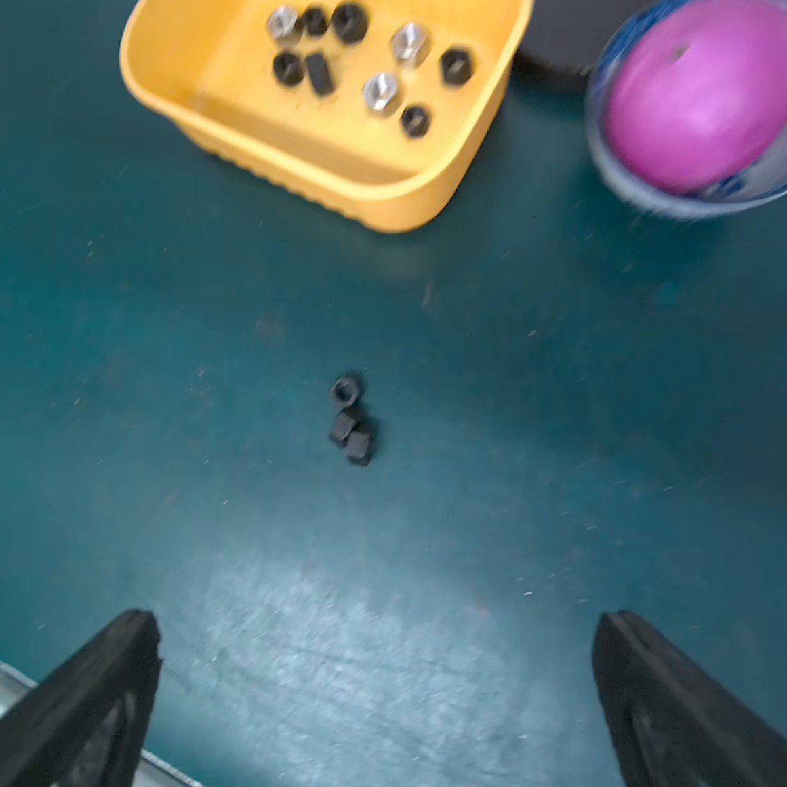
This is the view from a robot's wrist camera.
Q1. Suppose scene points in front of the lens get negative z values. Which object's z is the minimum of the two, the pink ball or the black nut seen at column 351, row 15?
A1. The black nut.

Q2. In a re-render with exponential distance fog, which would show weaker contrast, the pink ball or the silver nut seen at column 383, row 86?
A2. The silver nut.

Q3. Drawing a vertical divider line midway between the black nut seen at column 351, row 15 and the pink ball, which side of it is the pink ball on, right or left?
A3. Right.

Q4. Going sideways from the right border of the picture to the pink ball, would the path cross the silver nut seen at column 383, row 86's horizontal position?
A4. No.

